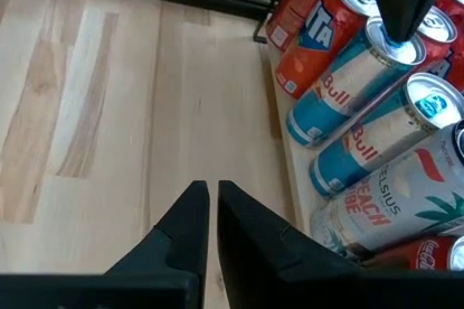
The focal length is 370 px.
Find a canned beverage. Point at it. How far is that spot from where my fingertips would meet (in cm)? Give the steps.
Where the fingertips would meet: pixel (217, 197), depth ≈ 10.9 cm
Canned beverage: pixel (425, 105), depth ≈ 24.8 cm
Forward = object depth - fingertip depth = 24.8 - 10.9 = 13.9 cm
Right of the fingertips ≈ 15.7 cm
Down from the fingertips ≈ -3.9 cm
Distance = sqrt(forward^2 + right^2 + down^2) = sqrt(13.9^2 + 15.7^2 + (-3.9)^2) = 21.3 cm
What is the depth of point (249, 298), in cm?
7.2
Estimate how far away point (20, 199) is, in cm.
32.6
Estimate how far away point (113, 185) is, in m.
0.35
